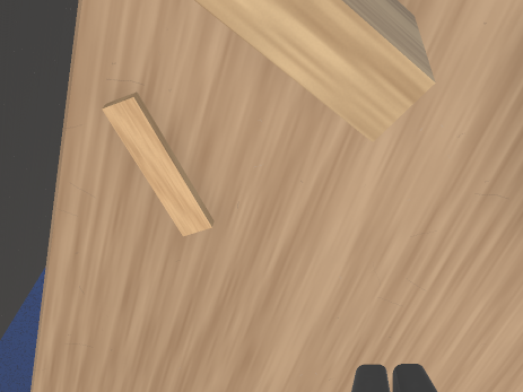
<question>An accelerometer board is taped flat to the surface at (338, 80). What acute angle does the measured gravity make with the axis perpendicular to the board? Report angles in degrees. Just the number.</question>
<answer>0</answer>
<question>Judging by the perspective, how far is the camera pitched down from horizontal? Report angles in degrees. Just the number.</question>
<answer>55</answer>
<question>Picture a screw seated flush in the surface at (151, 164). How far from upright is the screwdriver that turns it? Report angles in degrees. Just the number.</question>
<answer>0</answer>
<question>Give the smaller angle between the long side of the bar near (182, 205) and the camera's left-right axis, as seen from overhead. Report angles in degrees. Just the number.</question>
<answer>66</answer>
